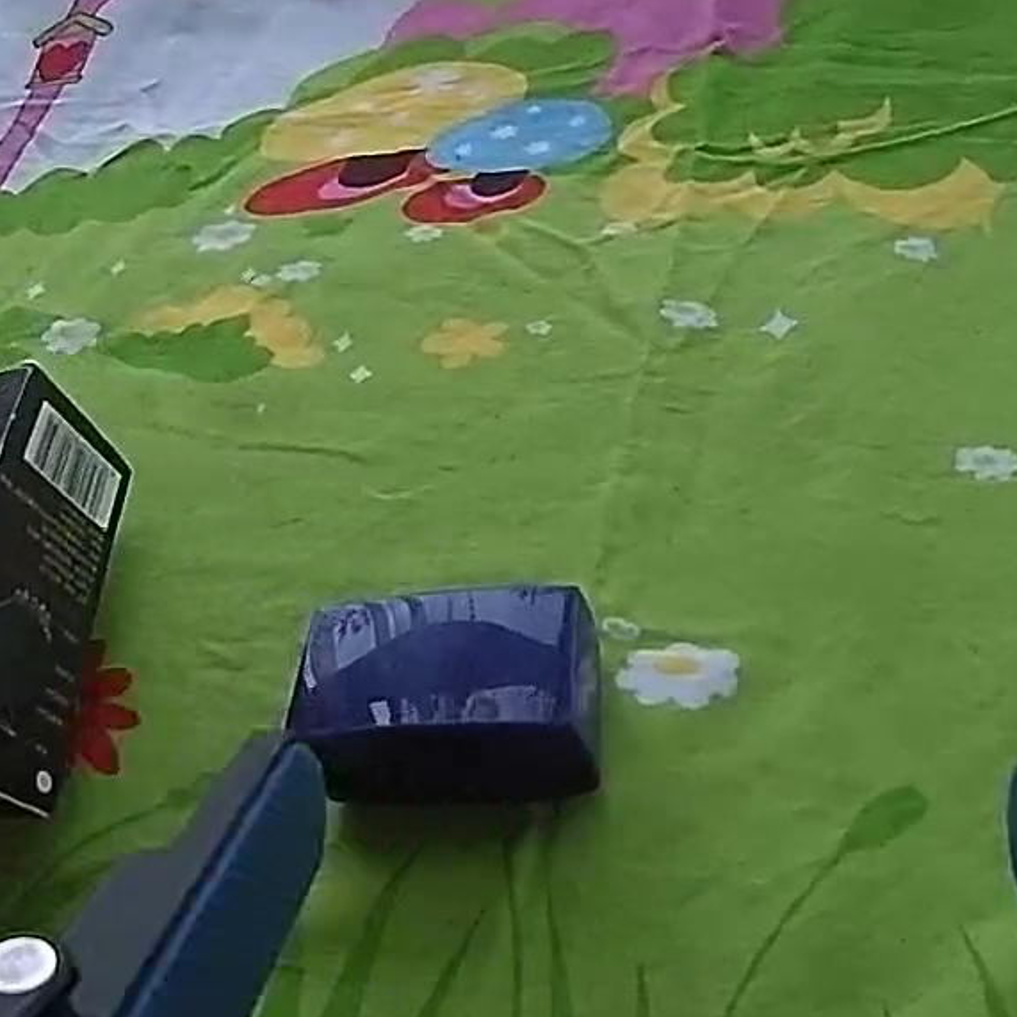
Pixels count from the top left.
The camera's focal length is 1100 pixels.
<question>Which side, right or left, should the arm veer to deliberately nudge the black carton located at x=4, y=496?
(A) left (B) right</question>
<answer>A</answer>
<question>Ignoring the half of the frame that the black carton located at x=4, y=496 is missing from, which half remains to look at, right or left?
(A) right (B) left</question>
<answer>B</answer>
